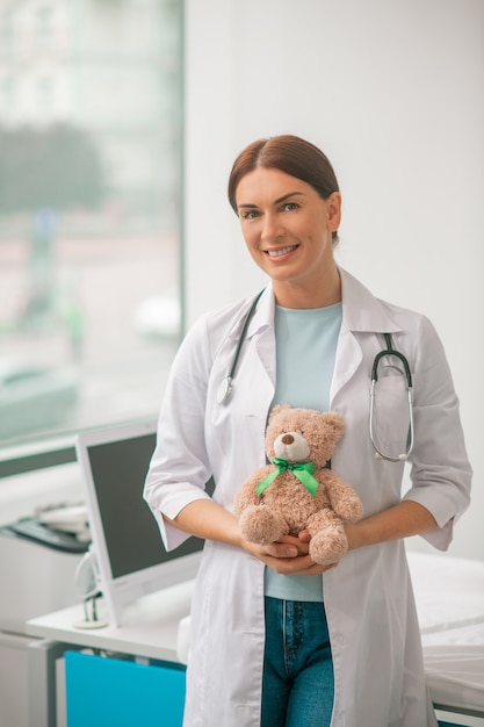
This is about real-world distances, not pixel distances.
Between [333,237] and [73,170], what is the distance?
212cm

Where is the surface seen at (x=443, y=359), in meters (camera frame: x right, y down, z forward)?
(0.33, -0.01, 1.62)

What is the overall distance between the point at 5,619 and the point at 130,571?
0.54 meters

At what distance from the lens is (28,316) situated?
11.3ft

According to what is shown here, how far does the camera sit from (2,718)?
258cm

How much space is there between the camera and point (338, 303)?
1.65 meters

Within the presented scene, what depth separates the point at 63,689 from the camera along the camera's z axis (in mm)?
2207

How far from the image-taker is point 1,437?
3250mm

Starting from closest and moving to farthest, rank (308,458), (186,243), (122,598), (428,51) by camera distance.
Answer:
(308,458) < (122,598) < (428,51) < (186,243)

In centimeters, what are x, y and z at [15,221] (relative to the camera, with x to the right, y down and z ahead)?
(-77, -48, 336)

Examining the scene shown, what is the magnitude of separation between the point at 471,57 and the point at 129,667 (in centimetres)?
205

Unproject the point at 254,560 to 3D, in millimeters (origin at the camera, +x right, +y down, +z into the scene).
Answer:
(20, 311, 1567)

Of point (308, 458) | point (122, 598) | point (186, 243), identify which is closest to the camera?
point (308, 458)

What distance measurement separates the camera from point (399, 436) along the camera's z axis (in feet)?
5.18

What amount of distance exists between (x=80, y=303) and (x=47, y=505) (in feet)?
3.36

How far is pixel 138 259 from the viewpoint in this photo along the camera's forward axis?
12.8ft

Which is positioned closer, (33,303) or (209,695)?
(209,695)

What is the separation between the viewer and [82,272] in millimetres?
3664

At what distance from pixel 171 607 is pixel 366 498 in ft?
2.96

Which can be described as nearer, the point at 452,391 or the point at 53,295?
the point at 452,391

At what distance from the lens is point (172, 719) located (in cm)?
203

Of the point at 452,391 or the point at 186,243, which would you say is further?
the point at 186,243

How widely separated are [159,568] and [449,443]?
0.94m
